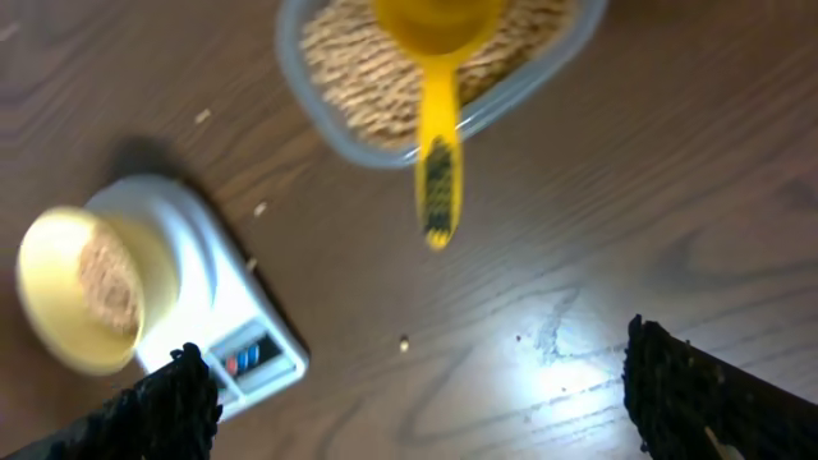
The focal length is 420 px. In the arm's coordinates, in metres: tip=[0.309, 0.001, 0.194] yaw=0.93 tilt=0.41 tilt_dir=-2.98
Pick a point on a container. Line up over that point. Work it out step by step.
Container: at (518, 84)
Going straight down, the gripper lands at: (494, 238)
Error right in the image: about 0.016 m
Error up in the image: about 0.088 m
Image right, in the arm's axes = (cos(yaw), sin(yaw)) = (cos(0.93), sin(0.93)) = (0.598, 0.802)
Image up, in the arm's axes = (-sin(yaw), cos(yaw)) = (-0.802, 0.598)
Move = error right * image right + error up * image up = 0.016 * (0.598, 0.802) + 0.088 * (-0.802, 0.598) = (-0.061, 0.065) m
Goal = tip + move = (0.309, 0.001) + (-0.061, 0.065) = (0.248, 0.066) m
Distance to move = sqrt((-0.061)^2 + 0.065^2) = 0.089 m
Lined up before moving (within 0.02 m)? 0.089 >= 0.02, so no
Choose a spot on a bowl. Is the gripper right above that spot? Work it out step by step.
Bowl: at (95, 350)
Going straight down, the gripper lands at: (494, 238)
Error right in the image: about -0.292 m
Error up in the image: about -0.095 m
Image right, in the arm's axes = (cos(yaw), sin(yaw)) = (cos(0.93), sin(0.93)) = (0.598, 0.802)
Image up, in the arm's axes = (-sin(yaw), cos(yaw)) = (-0.802, 0.598)
Move = error right * image right + error up * image up = -0.292 * (0.598, 0.802) + (-0.095) * (-0.802, 0.598) = (-0.098, -0.291) m
Goal = tip + move = (0.309, 0.001) + (-0.098, -0.291) = (0.211, -0.290) m
Distance to move = sqrt((-0.098)^2 + (-0.291)^2) = 0.307 m
Lined up (within 0.02 m)? 0.307 >= 0.02, so no
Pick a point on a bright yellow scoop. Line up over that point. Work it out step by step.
Bright yellow scoop: at (439, 30)
Going straight down, the gripper lands at: (494, 238)
Error right in the image: about -0.025 m
Error up in the image: about 0.119 m
Image right, in the arm's axes = (cos(yaw), sin(yaw)) = (cos(0.93), sin(0.93)) = (0.598, 0.802)
Image up, in the arm's axes = (-sin(yaw), cos(yaw)) = (-0.802, 0.598)
Move = error right * image right + error up * image up = -0.025 * (0.598, 0.802) + 0.119 * (-0.802, 0.598) = (-0.110, 0.051) m
Goal = tip + move = (0.309, 0.001) + (-0.110, 0.051) = (0.199, 0.052) m
Distance to move = sqrt((-0.110)^2 + 0.051^2) = 0.121 m
Lined up before moving (within 0.02 m)? 0.121 >= 0.02, so no
